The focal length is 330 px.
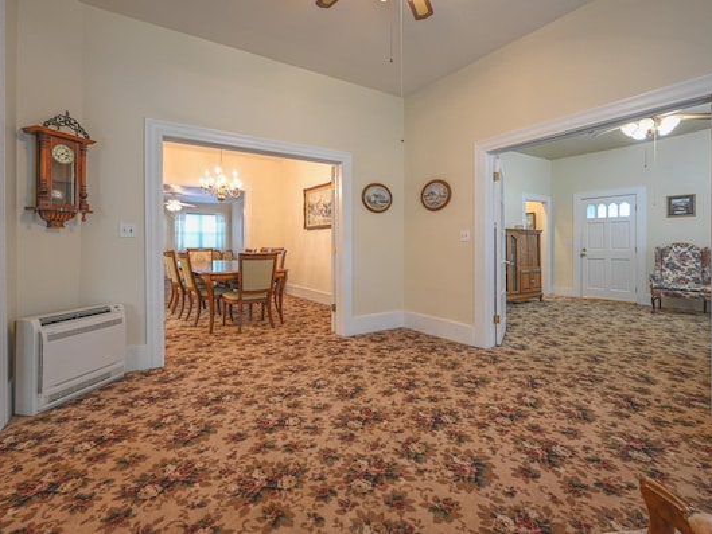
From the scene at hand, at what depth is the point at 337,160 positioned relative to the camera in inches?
148

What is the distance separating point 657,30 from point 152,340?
438cm

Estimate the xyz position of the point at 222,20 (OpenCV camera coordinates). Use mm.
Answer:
(-1121, -2045, 2666)

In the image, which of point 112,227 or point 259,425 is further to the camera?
point 112,227

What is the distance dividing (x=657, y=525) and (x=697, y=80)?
2.75 m

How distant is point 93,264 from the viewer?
2.44 metres

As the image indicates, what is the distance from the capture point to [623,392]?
8.35 feet

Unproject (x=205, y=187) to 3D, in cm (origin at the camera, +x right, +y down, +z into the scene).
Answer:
(-290, -151, 607)

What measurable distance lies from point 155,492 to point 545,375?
2.79m

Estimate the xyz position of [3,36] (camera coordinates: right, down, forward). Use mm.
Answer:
(-2006, -1306, 1711)

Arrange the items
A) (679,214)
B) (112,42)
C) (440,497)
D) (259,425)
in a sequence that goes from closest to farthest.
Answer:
(440,497) < (259,425) < (112,42) < (679,214)

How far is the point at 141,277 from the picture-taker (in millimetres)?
2643

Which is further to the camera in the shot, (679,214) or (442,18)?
(679,214)

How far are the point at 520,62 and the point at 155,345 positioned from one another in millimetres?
4088

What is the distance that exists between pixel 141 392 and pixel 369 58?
11.7 feet

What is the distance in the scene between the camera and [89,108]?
2.42 m

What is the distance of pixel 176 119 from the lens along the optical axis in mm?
2785

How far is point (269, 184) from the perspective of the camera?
705cm

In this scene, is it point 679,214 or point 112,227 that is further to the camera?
point 679,214

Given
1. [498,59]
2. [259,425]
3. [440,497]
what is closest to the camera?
[440,497]

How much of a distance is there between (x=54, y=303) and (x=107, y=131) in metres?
1.39

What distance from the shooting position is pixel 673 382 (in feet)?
9.01

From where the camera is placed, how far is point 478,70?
3.46m
